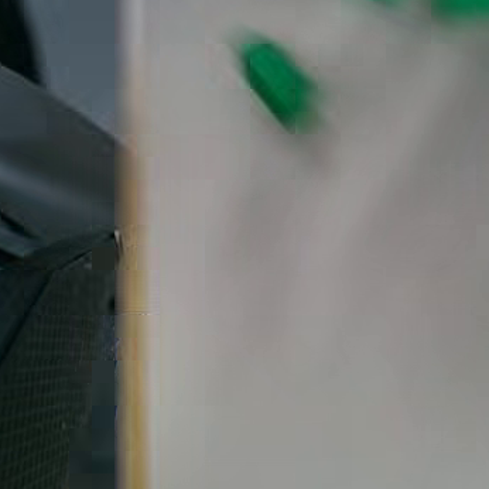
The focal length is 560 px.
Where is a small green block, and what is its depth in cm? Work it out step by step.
Pixel: (277, 82)
Endpoints: (257, 97), (295, 65)
Size in pixels = sqrt((295 - 257)**2 + (97 - 65)**2) = 50 px
Actual size ~ 1.6 cm
Distance = focal length * actual size / size in pixels = 560 * 1.6 / 50 = 17.9 cm
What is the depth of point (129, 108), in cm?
18.9
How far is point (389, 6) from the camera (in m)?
0.202
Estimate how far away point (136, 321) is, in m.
0.157
